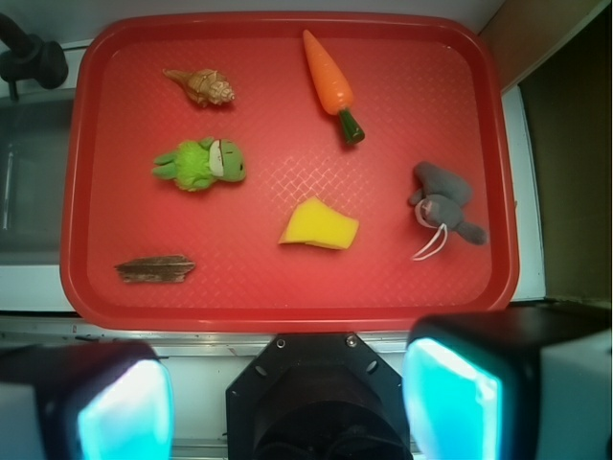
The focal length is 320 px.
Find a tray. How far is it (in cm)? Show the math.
Pixel: (420, 74)
Opposite edges: (68, 172), (509, 172)
Size in the image = 509 - 68 = 441 px
True size ≈ 40.0 cm
Depth = focal length · true size / size in the image = 320 · 40.0 / 441 = 29.0 cm
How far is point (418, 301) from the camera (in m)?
0.28
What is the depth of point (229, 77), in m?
0.30
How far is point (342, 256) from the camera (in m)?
0.28
